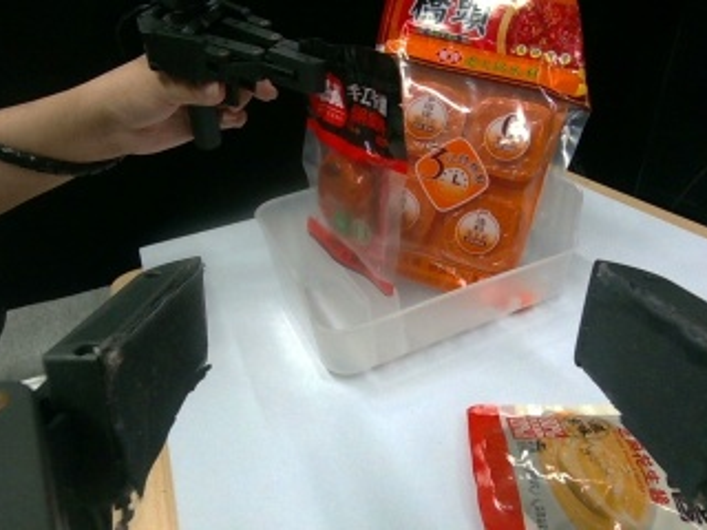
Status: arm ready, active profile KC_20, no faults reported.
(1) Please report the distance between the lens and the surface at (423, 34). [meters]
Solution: 0.403 m
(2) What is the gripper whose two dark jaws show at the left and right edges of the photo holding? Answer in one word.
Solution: Nothing
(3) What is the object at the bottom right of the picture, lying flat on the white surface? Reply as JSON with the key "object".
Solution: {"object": "red and yellow food packet"}
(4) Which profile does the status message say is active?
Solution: Profile KC_20
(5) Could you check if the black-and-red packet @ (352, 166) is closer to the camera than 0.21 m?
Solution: nope
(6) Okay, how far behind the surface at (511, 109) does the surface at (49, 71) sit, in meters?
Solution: 0.597 m
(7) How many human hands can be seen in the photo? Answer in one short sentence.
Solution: There is one human hand in view.
